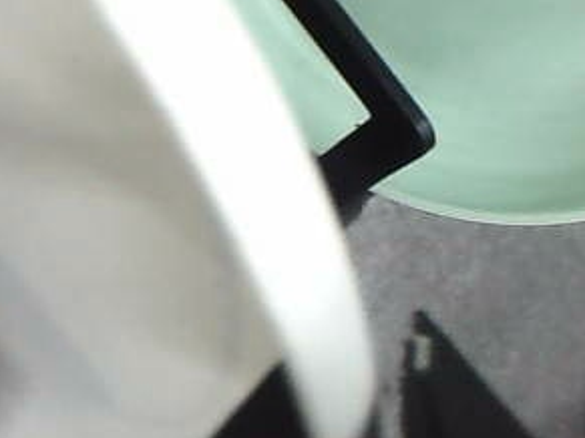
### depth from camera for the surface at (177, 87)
0.08m

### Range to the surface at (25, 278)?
0.16m

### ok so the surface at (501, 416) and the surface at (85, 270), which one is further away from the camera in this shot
the surface at (85, 270)

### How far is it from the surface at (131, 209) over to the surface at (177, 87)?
0.06m

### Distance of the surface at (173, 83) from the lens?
0.08m

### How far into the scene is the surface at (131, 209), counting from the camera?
0.13m

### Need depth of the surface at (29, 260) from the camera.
0.15m

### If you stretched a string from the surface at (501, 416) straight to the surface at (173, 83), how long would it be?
0.05m

